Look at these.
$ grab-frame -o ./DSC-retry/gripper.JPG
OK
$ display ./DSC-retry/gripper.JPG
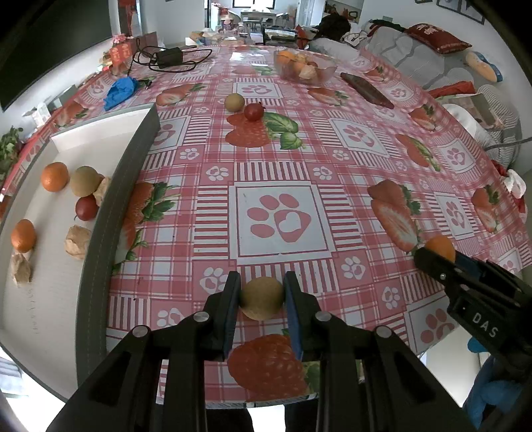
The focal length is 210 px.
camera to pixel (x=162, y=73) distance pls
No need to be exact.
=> 33 centimeters
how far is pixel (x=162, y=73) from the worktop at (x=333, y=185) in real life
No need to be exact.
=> 45 centimeters
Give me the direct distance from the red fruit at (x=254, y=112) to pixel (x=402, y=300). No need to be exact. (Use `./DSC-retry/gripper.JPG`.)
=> 24 centimeters
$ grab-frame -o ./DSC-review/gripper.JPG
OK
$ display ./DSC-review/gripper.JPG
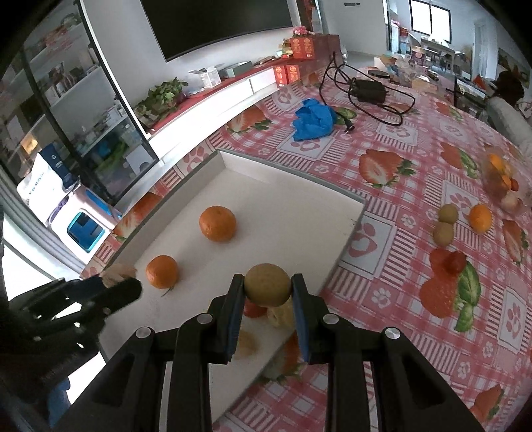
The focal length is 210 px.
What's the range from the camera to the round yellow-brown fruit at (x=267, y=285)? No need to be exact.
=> 11 centimeters
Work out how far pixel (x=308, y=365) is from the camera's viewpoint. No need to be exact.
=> 14 centimeters
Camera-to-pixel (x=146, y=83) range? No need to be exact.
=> 111 centimeters
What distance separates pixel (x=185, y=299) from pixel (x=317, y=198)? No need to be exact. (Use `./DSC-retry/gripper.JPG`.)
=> 13 centimeters
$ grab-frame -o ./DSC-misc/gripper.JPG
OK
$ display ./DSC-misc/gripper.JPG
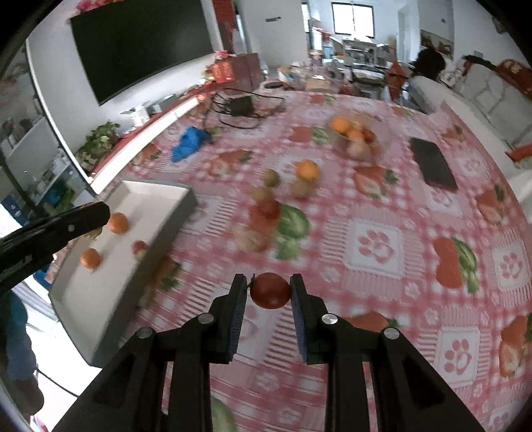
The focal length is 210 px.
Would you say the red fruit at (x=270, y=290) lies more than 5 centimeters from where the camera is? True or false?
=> true
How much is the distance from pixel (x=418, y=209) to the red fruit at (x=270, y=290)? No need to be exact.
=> 26 centimeters
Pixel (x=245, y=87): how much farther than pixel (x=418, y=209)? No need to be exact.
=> 202 centimeters
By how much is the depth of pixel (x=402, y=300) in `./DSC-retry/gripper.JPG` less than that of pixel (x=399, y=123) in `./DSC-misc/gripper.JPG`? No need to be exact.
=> 27 centimeters
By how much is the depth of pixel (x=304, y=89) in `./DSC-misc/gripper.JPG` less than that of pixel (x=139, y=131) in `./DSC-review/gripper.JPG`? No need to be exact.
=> 30 centimeters
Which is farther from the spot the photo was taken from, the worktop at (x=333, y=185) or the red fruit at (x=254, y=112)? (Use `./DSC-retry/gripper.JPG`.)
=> the red fruit
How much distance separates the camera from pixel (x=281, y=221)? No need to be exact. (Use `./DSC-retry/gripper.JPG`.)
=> 15 centimeters
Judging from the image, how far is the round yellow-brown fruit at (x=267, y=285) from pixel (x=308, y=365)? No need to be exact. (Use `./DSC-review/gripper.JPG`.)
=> 9 centimeters
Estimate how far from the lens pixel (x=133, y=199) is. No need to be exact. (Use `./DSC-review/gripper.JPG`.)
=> 127 centimeters
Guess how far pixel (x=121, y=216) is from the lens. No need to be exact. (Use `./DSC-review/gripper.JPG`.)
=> 114 centimeters
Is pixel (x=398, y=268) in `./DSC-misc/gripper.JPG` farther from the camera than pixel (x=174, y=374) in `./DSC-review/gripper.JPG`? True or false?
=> true
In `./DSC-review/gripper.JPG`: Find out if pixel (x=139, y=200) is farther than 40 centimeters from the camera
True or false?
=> false
